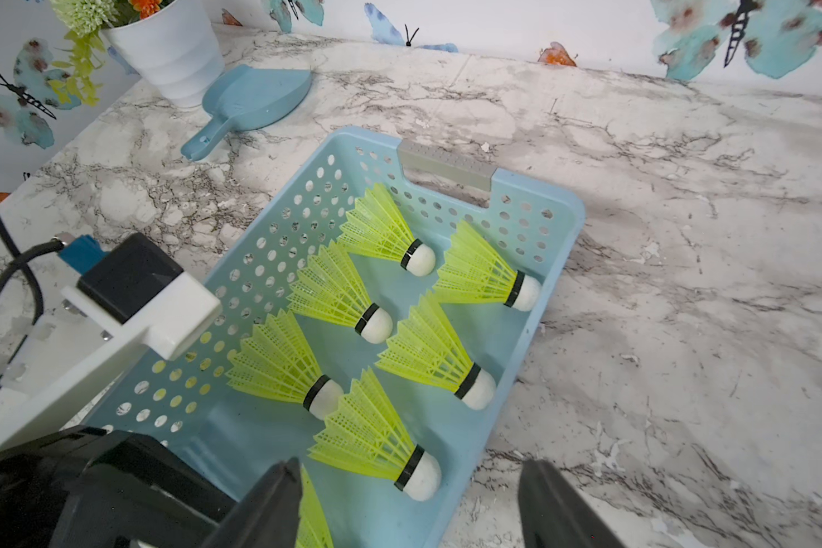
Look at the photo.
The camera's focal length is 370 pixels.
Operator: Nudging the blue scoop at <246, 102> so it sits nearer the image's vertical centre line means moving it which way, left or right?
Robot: right
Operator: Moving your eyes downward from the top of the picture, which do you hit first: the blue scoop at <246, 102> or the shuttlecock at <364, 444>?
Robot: the blue scoop
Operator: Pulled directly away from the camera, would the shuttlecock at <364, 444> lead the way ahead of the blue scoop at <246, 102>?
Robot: no
